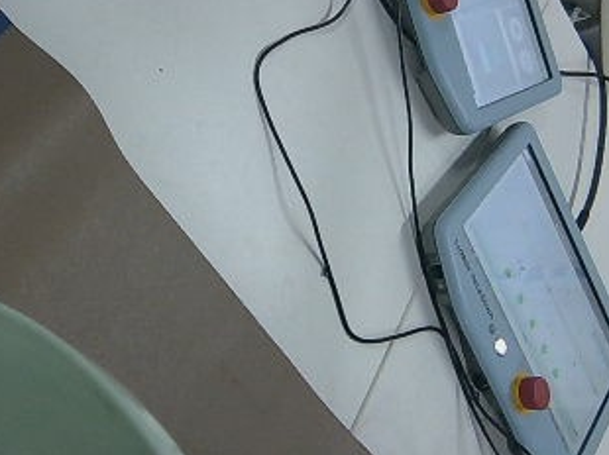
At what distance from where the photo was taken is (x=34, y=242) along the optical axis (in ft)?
1.327

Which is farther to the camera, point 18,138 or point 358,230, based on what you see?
point 358,230

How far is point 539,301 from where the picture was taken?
2.899 ft

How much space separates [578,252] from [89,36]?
0.584 meters

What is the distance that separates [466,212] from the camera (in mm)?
808

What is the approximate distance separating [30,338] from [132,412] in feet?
0.098

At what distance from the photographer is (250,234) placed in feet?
2.130

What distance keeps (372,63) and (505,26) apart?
0.662 ft

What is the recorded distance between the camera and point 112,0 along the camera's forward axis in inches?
22.86

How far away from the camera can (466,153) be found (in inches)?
34.79

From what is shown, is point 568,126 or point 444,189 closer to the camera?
point 444,189

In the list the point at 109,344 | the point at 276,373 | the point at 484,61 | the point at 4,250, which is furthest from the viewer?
the point at 484,61

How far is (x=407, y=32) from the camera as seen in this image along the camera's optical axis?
0.822 m

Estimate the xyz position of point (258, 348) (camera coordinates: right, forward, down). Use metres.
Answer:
(-0.025, 0.500, 0.065)

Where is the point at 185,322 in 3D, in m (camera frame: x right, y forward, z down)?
(-0.060, 0.465, 0.048)

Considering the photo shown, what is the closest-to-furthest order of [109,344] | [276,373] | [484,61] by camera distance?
[109,344], [276,373], [484,61]

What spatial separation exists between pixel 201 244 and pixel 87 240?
0.190 meters

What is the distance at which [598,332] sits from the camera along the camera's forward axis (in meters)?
0.965

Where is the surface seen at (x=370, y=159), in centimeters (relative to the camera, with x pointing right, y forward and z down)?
(5.5, 76.6, -5.7)

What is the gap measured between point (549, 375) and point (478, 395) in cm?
8.8

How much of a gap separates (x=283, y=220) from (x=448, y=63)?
24.6 centimetres

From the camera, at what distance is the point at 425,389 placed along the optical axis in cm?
77.8

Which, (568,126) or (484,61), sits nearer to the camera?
(484,61)
